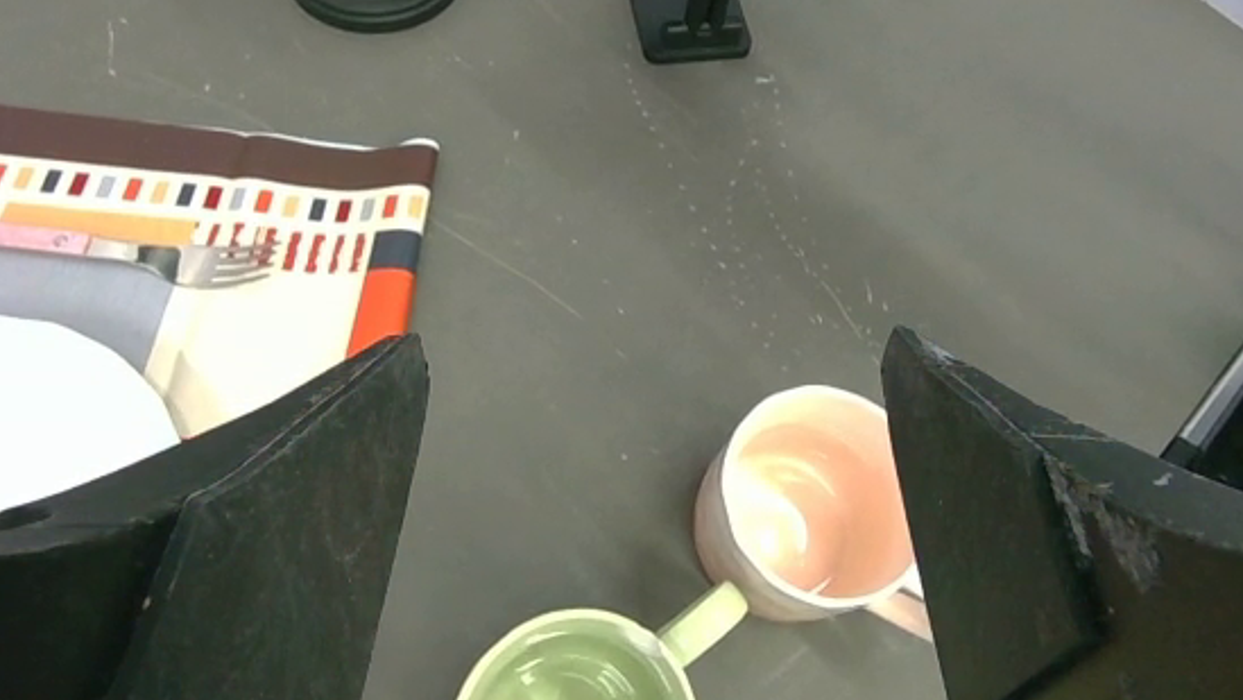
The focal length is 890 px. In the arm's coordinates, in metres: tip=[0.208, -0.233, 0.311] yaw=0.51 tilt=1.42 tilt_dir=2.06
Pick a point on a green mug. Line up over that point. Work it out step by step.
Green mug: at (580, 698)
Going straight down, the gripper lands at: (574, 618)
Offset right in the picture ≈ 0.004 m
Offset up in the picture ≈ -0.034 m
Picture right, in the arm's axes = (cos(yaw), sin(yaw)) = (cos(0.51), sin(0.51)) = (0.873, 0.488)
Picture up, in the arm's axes = (-sin(yaw), cos(yaw)) = (-0.488, 0.873)
Move = offset right × picture right + offset up × picture up = 0.004 × (0.873, 0.488) + (-0.034) × (-0.488, 0.873) = (0.020, -0.028) m
New position = tip + move = (0.208, -0.233) + (0.020, -0.028) = (0.228, -0.261) m
Length of the move = √(0.020² + (-0.028)²) = 0.034 m
Lined up before the move (within 0.02 m)? 0.034 ≥ 0.02, so no
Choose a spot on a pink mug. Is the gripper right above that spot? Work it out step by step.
Pink mug: at (802, 528)
Going straight down, the gripper lands at: (574, 618)
Offset right in the picture ≈ 0.107 m
Offset up in the picture ≈ 0.042 m
Picture right, in the arm's axes = (cos(yaw), sin(yaw)) = (cos(0.51), sin(0.51)) = (0.873, 0.488)
Picture up, in the arm's axes = (-sin(yaw), cos(yaw)) = (-0.488, 0.873)
Move = offset right × picture right + offset up × picture up = 0.107 × (0.873, 0.488) + 0.042 × (-0.488, 0.873) = (0.073, 0.089) m
New position = tip + move = (0.208, -0.233) + (0.073, 0.089) = (0.281, -0.144) m
Length of the move = √(0.073² + 0.089²) = 0.115 m
Lined up (within 0.02 m)? 0.115 ≥ 0.02, so no
